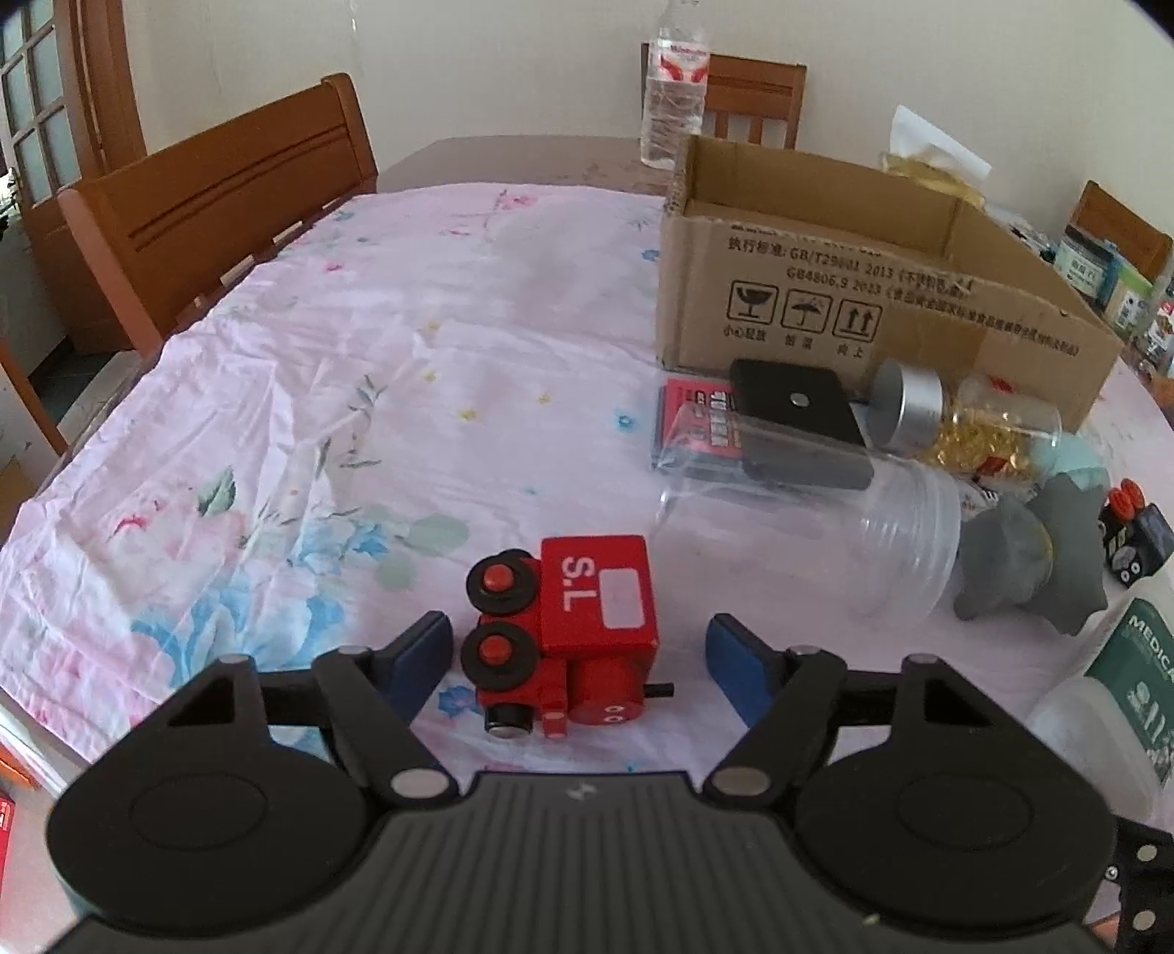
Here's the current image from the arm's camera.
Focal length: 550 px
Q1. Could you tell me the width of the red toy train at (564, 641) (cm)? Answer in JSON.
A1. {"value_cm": 4.8}

